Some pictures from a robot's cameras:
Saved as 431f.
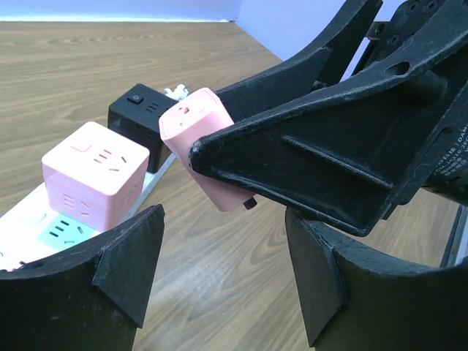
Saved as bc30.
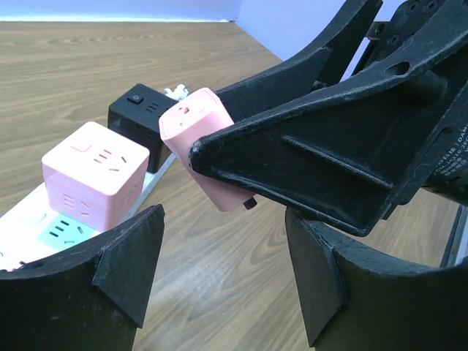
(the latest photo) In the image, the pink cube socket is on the left.
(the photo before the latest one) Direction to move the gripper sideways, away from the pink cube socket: right.
